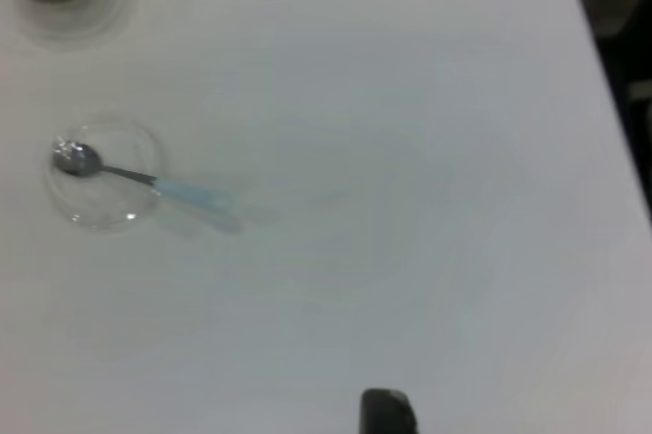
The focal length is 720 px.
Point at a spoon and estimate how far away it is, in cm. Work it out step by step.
Location: (76, 159)
Edge pixels: (53, 152), (230, 203)
Size in the image = sqrt((230 - 53)^2 + (203 - 152)^2) = 184 px
Physical size ≈ 13.3 cm
Distance = focal length * physical size / size in the image = 720 * 13.3 / 184 = 52.0 cm
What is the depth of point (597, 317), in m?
0.466
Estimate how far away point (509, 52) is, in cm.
53.4
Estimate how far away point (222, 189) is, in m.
0.511
